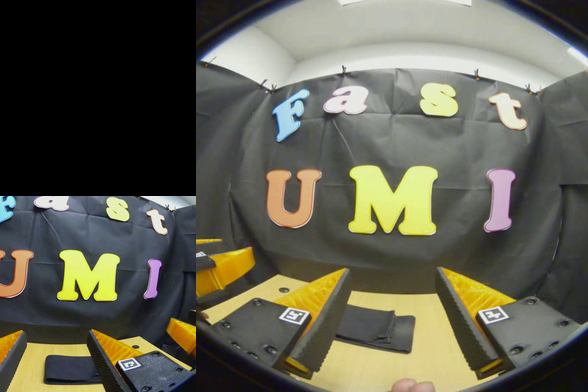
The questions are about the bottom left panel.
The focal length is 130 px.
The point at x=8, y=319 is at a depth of 536 mm.
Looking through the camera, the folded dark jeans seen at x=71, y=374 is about 457 mm away.
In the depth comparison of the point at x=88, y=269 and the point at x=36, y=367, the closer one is the point at x=36, y=367.
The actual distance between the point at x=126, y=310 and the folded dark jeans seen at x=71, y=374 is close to 521 mm.
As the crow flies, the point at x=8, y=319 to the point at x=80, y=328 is 412 mm.
